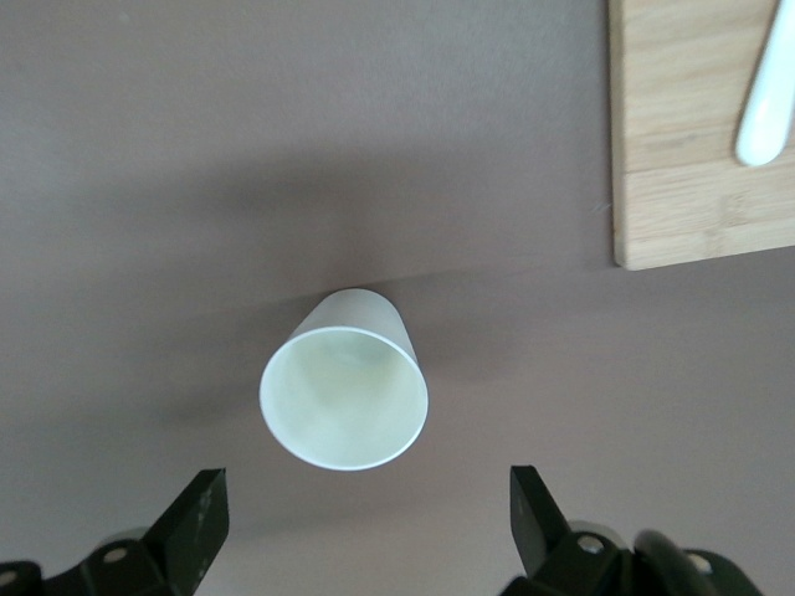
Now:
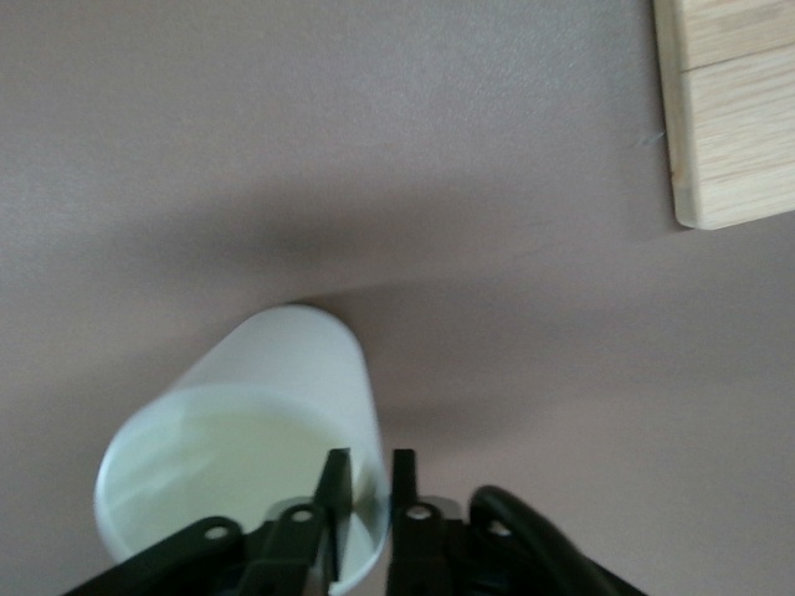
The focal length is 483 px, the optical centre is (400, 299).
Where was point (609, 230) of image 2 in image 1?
[570, 262]
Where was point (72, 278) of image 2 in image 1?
[205, 262]
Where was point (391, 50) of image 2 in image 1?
[442, 135]
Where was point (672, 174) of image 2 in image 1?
[614, 231]
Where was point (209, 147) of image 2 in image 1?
[313, 184]
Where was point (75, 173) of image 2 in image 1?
[219, 192]
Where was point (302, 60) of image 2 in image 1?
[383, 135]
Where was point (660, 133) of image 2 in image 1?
[608, 204]
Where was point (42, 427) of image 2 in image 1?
[167, 362]
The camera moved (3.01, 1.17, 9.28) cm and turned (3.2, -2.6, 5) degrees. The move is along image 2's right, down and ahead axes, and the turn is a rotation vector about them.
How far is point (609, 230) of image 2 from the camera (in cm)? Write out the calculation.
In image 1: (570, 262)
Lens distortion: small
Without the rotation = (570, 262) rotated by (-3.2, 2.6, -5) degrees = (592, 273)
Parallax in y = 273 - 230 = 43 px
Pixels from centre = 273 - 299 = -26 px
Depth = (focal length * move down - pixels from centre * move ahead) / parallax = (483 * 1.17 - (-26) * 9.28) / 43 = (565.11 - (-241.28)) / 43 = 806.39 / 43 = 18.8 cm
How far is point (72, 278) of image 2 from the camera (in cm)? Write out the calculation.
In image 1: (205, 262)
Lens distortion: small
Without the rotation = (205, 262) rotated by (-3.2, 2.6, -5) degrees = (229, 305)
Parallax in x = 229 - 72 = 157 px
Pixels from centre = 229 - 400 = -171 px
Depth = (focal length * move right - pixels from centre * move ahead) / parallax = (483 * 3.01 - (-171) * 9.28) / 157 = (1453.83 - (-1586.88)) / 157 = 3040.71 / 157 = 19.4 cm
